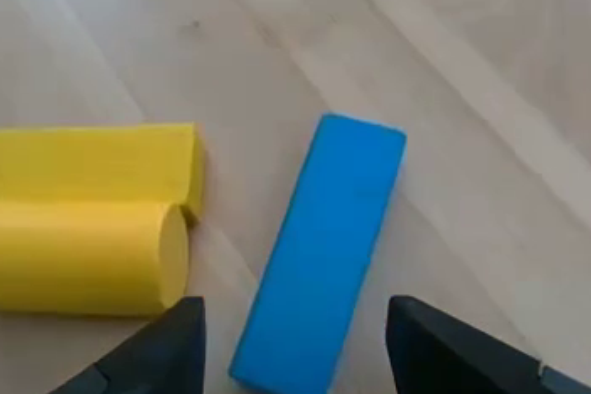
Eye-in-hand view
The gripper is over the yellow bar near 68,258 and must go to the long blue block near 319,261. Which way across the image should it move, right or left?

Right

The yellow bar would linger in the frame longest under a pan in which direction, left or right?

Left

